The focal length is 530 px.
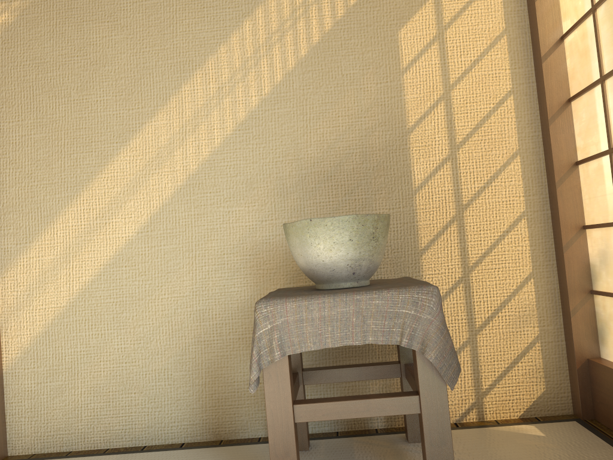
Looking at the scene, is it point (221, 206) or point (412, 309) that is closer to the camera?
point (412, 309)

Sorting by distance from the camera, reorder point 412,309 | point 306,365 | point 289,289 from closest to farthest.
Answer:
point 412,309, point 289,289, point 306,365

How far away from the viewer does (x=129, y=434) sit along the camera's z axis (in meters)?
2.19

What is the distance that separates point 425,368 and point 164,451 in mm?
1155

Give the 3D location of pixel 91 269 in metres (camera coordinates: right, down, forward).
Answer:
(-0.90, 0.17, 2.23)

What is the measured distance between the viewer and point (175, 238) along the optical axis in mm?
2214

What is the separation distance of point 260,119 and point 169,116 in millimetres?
389

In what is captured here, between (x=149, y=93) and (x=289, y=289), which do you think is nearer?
(x=289, y=289)

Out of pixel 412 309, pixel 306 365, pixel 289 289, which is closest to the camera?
pixel 412 309

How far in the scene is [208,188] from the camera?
2216mm

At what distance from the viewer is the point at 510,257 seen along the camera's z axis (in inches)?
84.2

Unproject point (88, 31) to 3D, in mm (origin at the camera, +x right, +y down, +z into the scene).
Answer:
(-935, -850, 2275)

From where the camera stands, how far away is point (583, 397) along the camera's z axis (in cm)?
203

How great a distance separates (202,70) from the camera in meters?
2.24

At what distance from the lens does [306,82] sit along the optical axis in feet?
7.27

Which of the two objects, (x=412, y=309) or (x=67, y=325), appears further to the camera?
(x=67, y=325)

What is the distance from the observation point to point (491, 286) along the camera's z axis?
2137 mm

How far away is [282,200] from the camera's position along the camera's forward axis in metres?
2.20

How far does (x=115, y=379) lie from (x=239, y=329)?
557mm

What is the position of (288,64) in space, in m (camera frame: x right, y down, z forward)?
(-0.08, -0.69, 2.22)

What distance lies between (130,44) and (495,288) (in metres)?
1.83

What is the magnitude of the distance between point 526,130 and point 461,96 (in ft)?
0.97

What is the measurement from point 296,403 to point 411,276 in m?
0.83
